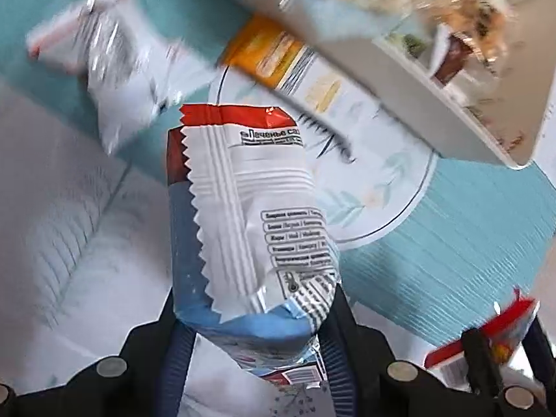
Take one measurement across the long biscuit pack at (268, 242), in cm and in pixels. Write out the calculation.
Actual size: about 3.7 cm
Endpoints: (171, 247), (333, 240)
Apparent size = sqrt((333 - 171)^2 + (247 - 240)^2) = 162 px
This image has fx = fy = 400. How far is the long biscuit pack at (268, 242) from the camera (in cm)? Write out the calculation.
Distance = focal length * actual size / apparent size = 400 * 3.7 / 162 = 9.1 cm
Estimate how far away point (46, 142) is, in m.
0.251
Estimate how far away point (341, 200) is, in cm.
29.9
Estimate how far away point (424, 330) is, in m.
0.325
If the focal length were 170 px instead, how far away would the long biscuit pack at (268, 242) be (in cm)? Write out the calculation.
Distance = focal length * actual size / apparent size = 170 * 3.7 / 162 = 3.9 cm
